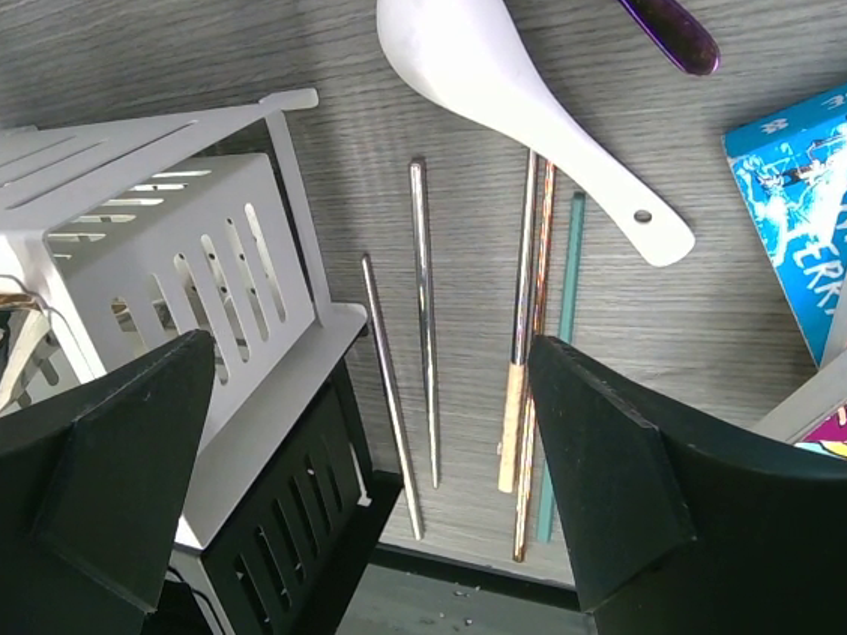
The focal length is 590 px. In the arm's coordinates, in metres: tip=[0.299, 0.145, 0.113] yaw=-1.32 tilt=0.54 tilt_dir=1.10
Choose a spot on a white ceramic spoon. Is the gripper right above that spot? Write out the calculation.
White ceramic spoon: at (452, 42)
Going straight down, the gripper lands at: (476, 205)
Gap right in the image ≈ -0.008 m
Gap up in the image ≈ 0.061 m
Image right, in the arm's axes = (cos(yaw), sin(yaw)) = (cos(-1.32), sin(-1.32)) = (0.248, -0.969)
Image up, in the arm's axes = (-sin(yaw), cos(yaw)) = (0.969, 0.248)
Move = gap right · image right + gap up · image up = -0.008 · (0.248, -0.969) + 0.061 · (0.969, 0.248) = (0.057, 0.023) m
New position = tip + move = (0.299, 0.145) + (0.057, 0.023) = (0.356, 0.168) m
Distance to move = √(0.057² + 0.023²) = 0.061 m
Lined up (within 0.02 m)? 0.061 ≥ 0.02, so no
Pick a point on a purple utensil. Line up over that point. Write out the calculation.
Purple utensil: at (663, 18)
Going straight down, the gripper lands at: (476, 205)
Gap right in the image ≈ 0.051 m
Gap up in the image ≈ 0.070 m
Image right, in the arm's axes = (cos(yaw), sin(yaw)) = (cos(-1.32), sin(-1.32)) = (0.248, -0.969)
Image up, in the arm's axes = (-sin(yaw), cos(yaw)) = (0.969, 0.248)
Move = gap right · image right + gap up · image up = 0.051 · (0.248, -0.969) + 0.070 · (0.969, 0.248) = (0.080, -0.032) m
New position = tip + move = (0.299, 0.145) + (0.080, -0.032) = (0.379, 0.113) m
Distance to move = √(0.080² + (-0.032)²) = 0.086 m
Lined up already (within 0.02 m)? 0.086 ≥ 0.02, so no
